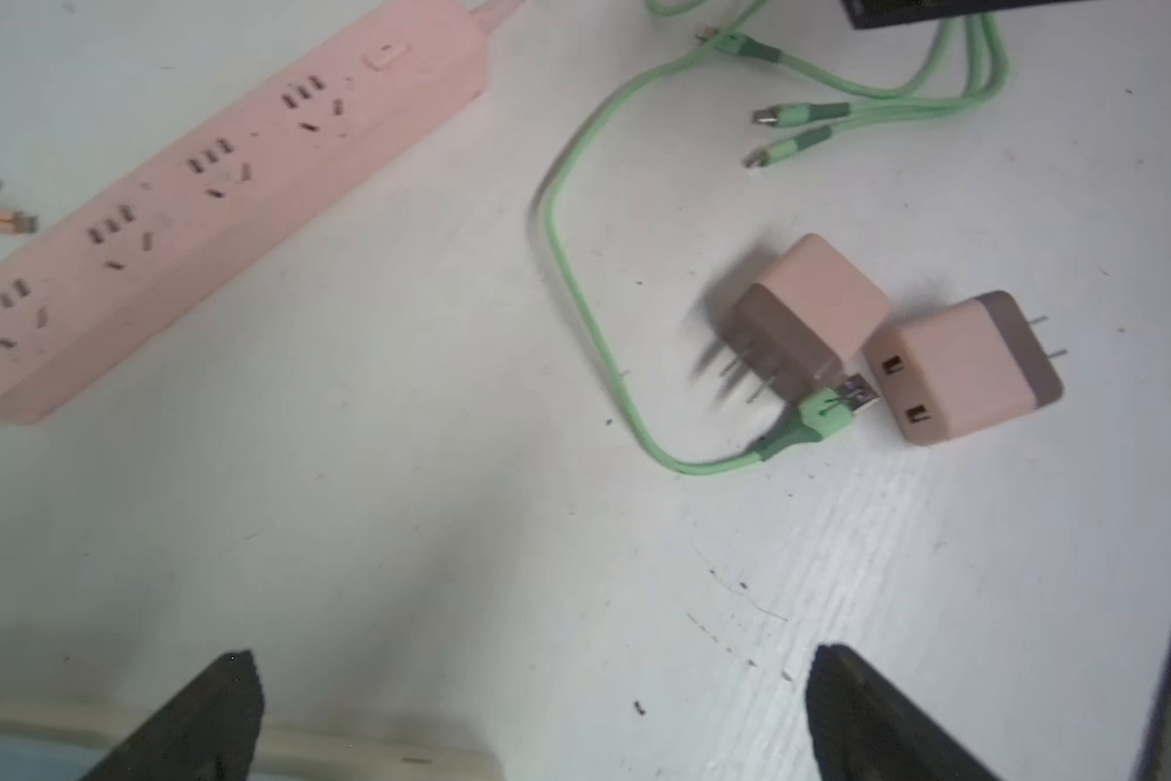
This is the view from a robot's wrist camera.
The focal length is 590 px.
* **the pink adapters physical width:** 2.0 in
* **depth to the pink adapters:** 8.2 in
